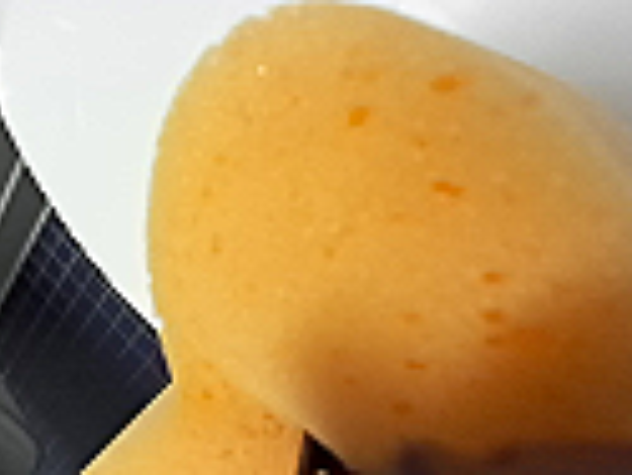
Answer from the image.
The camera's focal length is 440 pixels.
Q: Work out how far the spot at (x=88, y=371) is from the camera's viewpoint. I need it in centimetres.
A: 95.3 centimetres
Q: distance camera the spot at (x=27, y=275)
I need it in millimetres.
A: 956 millimetres
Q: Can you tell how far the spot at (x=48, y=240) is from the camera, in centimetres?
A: 91.1 centimetres
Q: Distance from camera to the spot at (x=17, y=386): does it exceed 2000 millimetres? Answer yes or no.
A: no
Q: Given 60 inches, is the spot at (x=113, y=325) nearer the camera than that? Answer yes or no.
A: yes
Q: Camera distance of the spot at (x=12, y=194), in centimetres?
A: 79.4 centimetres
